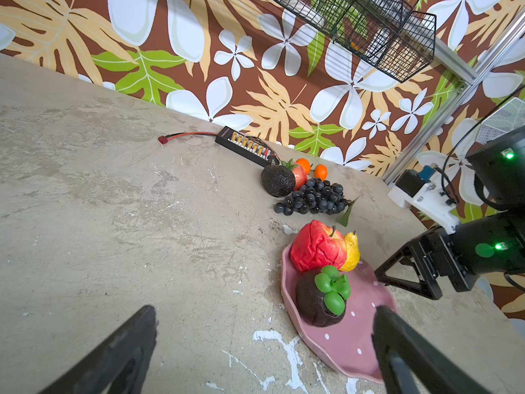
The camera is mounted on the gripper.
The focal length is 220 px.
<question>which is farther from the gripper fingertips, the red apple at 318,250 or the avocado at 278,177? Return JSON.</question>
<answer>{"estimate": "avocado"}</answer>
<question>Hey, if I want the gripper to line up with the pink dotted fruit bowl at 340,343, should it head down or up in the picture? Return JSON.</question>
<answer>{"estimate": "down"}</answer>
<question>To end up at the avocado, does the pink dotted fruit bowl at 340,343 have to move farther from the camera or closer to it? Return JSON.</question>
<answer>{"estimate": "farther"}</answer>
